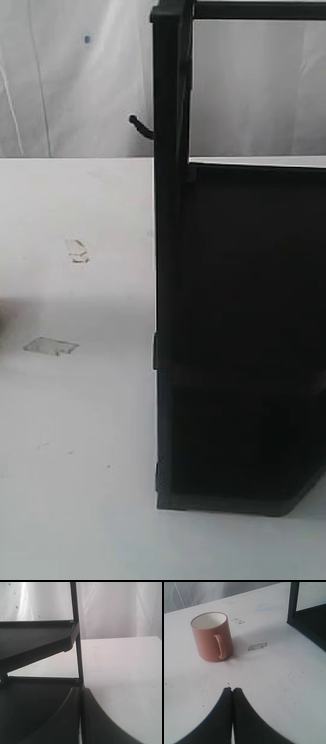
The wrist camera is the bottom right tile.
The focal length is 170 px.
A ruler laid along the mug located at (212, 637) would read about 0.118 m.
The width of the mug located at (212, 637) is 0.079 m.
